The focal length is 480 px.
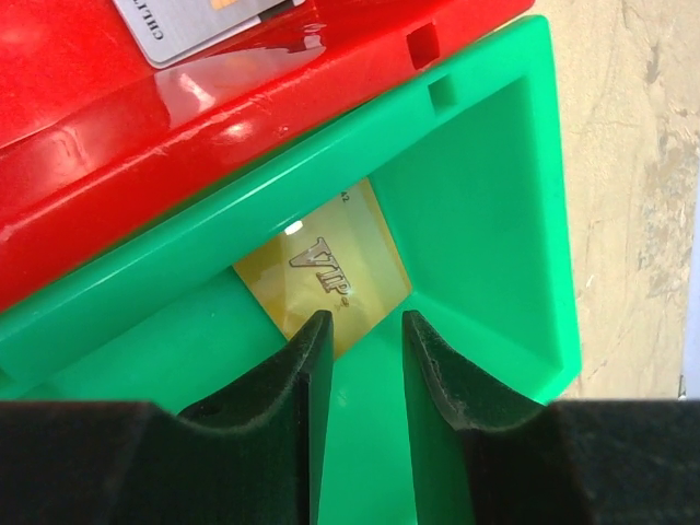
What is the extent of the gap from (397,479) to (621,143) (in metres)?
0.245

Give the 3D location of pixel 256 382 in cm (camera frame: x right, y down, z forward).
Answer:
(-1.7, 2.2, 8.8)

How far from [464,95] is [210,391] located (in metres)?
0.133

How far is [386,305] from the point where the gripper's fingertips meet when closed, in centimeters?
5.4

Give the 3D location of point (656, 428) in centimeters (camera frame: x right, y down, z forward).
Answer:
(2.1, 1.2, 3.2)

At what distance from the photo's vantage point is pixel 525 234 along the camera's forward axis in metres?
0.133

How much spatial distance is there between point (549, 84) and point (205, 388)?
0.145m

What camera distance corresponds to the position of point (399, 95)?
0.288ft

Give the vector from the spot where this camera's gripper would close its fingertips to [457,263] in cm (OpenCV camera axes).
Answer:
(3.3, -1.8, 2.0)

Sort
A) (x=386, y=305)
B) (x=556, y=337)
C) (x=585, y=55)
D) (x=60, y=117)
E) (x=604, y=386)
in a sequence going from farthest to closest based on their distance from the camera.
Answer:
(x=604, y=386), (x=585, y=55), (x=386, y=305), (x=556, y=337), (x=60, y=117)

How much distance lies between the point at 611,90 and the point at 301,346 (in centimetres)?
24.7

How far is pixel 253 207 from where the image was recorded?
0.256 feet

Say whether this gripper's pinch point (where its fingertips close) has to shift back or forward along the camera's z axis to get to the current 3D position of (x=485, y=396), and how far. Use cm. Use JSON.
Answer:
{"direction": "back", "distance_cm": 7.0}

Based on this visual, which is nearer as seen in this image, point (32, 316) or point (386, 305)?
point (32, 316)

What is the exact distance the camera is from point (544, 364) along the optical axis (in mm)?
158

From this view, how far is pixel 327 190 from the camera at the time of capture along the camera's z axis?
85mm

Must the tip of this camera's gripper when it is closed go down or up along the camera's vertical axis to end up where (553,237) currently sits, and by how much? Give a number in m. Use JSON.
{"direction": "up", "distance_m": 0.025}

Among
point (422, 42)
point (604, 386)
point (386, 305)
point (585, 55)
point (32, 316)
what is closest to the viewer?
point (32, 316)

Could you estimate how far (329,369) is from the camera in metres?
0.127

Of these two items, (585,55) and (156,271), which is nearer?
(156,271)

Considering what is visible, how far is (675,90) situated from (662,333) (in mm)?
215

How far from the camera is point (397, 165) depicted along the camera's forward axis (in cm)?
16.2

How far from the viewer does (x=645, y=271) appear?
351mm

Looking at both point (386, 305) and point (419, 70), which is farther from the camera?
point (386, 305)

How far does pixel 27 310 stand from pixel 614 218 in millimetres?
322

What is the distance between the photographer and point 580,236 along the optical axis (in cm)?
28.6

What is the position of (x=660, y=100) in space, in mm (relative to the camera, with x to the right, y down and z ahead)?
(196, -103, 291)
